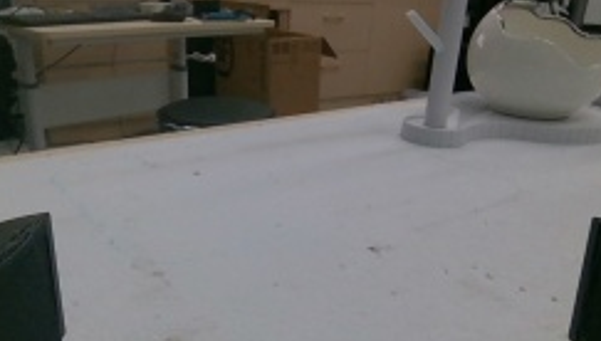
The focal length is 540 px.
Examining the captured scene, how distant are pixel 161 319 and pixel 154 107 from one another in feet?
6.711

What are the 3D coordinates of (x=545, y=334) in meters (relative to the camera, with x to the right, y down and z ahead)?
(0.103, 0.070, 0.229)

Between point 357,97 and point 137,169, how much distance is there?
272.9 cm

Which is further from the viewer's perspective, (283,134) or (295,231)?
(283,134)

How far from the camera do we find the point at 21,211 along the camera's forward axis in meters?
0.314

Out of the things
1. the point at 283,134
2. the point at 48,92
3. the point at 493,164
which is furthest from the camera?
the point at 48,92

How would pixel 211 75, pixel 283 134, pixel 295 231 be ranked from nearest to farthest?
pixel 295 231, pixel 283 134, pixel 211 75

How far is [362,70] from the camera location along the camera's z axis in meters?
3.020

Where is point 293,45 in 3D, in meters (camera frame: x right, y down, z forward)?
(-0.036, -0.523, 2.306)

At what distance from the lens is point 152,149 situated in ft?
1.434

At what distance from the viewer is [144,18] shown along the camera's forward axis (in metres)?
1.646

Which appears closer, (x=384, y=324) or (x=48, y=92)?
(x=384, y=324)

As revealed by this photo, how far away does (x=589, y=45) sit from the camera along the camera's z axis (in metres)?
0.573

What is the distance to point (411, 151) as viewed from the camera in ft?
1.543

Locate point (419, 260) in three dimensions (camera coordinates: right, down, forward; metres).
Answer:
(0.062, 0.048, 0.285)

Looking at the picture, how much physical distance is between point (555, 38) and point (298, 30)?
2.205m

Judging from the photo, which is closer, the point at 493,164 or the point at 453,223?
the point at 453,223

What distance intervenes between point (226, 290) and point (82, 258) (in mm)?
80

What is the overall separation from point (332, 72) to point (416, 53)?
607mm

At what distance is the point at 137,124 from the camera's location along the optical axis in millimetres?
2146

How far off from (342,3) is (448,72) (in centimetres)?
245.9

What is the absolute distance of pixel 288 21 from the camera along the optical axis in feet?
8.721

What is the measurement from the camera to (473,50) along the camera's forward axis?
563mm
